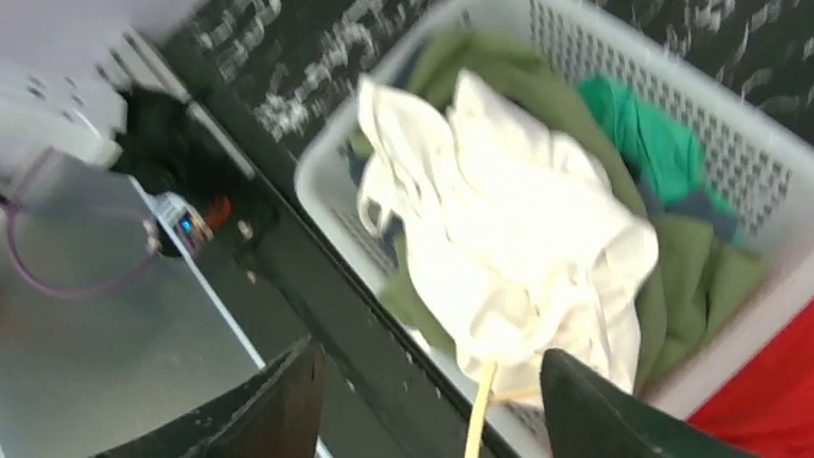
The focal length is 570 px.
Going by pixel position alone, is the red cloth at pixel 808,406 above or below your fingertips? below
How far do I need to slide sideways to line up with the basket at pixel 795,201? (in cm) right: 24.0 centimetres
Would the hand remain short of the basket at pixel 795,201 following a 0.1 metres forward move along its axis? yes
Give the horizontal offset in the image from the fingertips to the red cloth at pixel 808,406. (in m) right: 0.255 metres
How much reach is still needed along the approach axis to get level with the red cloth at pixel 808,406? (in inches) ~3.8 inches
